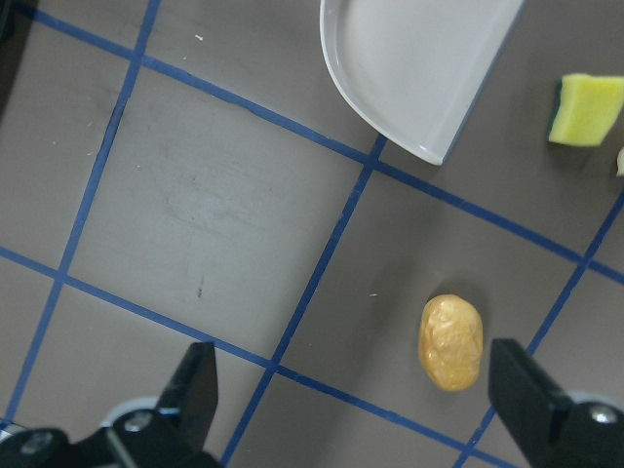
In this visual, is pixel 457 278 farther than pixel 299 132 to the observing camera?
Yes

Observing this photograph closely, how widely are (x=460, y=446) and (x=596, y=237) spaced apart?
267mm

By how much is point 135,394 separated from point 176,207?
21.5 centimetres

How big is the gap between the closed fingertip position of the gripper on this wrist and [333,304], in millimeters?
314

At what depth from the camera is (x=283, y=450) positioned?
50.9 cm

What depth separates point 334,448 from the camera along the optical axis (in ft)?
1.67

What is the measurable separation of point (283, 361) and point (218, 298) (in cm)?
9.6

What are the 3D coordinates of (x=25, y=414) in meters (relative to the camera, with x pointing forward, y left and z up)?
(0.504, 0.327, -0.202)

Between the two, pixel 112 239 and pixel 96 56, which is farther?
pixel 112 239

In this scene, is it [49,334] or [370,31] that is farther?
[49,334]

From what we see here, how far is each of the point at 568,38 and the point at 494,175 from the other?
0.14m

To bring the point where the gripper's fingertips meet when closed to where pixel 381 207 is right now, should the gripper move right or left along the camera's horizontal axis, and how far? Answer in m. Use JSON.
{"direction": "right", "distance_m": 0.050}

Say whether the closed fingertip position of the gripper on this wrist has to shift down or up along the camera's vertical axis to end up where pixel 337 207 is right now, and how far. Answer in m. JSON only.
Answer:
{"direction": "up", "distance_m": 0.064}

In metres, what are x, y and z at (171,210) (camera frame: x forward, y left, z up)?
(0.453, 0.147, 0.023)

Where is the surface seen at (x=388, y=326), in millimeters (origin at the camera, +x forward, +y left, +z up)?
(476, -72, -97)

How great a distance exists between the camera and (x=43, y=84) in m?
0.43

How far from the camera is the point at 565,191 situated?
0.44m

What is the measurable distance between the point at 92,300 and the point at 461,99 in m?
0.42

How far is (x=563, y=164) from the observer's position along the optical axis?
0.44 metres

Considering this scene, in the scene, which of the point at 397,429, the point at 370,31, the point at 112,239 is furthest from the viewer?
the point at 397,429

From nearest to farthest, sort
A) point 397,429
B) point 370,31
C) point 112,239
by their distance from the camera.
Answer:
point 370,31, point 112,239, point 397,429

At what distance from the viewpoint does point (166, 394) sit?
10.9 cm

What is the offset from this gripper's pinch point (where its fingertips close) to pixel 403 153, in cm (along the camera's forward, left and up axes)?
(27.9, -6.9, 11.5)

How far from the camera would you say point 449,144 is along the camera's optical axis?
432mm

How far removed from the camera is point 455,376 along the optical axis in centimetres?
42.5

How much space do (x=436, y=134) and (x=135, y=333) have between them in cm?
36.9

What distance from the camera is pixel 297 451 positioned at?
1.671 feet
